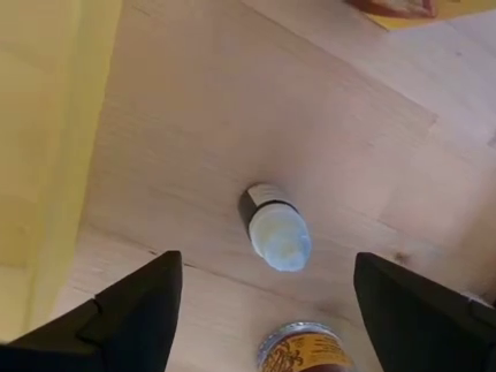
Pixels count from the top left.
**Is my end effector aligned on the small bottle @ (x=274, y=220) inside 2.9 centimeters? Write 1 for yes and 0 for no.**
1

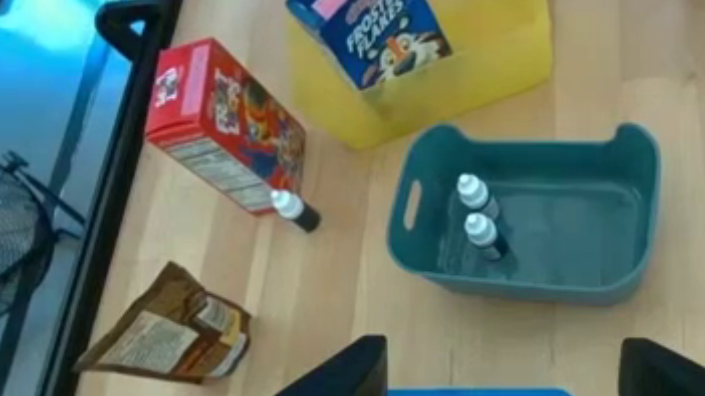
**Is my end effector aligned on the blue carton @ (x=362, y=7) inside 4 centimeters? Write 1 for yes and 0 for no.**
0

